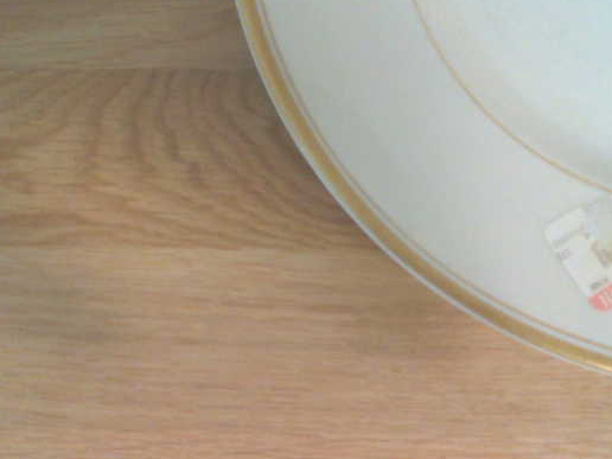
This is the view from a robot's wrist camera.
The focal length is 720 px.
the spot at pixel (524, 68) depth from viewpoint: 208 mm
depth reading for the spot at pixel (424, 97): 196 mm
camera depth of the spot at pixel (601, 65): 210 mm
distance from camera to the spot at pixel (546, 78): 209 mm
distance the spot at pixel (401, 100) to the spot at pixel (556, 193): 49 mm
